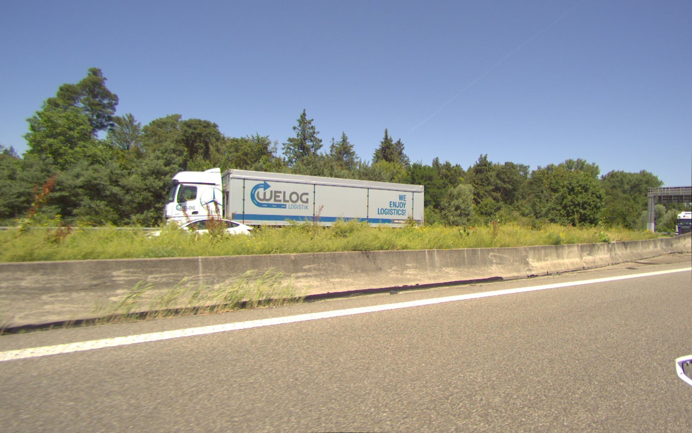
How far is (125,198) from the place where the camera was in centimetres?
3648

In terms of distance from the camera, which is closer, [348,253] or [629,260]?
[348,253]

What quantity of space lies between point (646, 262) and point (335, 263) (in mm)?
13180

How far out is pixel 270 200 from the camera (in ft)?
65.3

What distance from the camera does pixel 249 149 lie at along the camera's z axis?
58.1 metres

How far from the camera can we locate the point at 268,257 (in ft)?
21.2

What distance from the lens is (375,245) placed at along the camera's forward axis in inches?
312

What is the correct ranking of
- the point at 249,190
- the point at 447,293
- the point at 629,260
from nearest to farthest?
the point at 447,293 < the point at 629,260 < the point at 249,190

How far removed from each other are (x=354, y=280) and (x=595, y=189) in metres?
64.9

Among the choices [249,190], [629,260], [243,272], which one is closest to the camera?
[243,272]

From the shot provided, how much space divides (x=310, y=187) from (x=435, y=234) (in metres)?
13.0

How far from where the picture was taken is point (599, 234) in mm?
14265

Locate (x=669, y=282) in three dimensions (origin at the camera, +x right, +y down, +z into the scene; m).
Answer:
(8.04, 1.52, 8.89)

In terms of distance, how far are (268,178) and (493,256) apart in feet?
44.6

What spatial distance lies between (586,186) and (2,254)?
69.0 meters

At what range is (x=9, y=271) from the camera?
179 inches

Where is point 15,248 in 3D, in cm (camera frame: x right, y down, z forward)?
(-447, 38, 476)

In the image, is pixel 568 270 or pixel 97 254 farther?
pixel 568 270

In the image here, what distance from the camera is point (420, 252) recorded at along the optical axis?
27.3ft

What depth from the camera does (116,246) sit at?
18.5ft

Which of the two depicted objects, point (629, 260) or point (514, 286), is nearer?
point (514, 286)

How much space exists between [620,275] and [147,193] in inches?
1456

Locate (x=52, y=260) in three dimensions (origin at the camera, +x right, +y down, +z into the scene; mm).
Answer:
(-4040, 538, 4837)
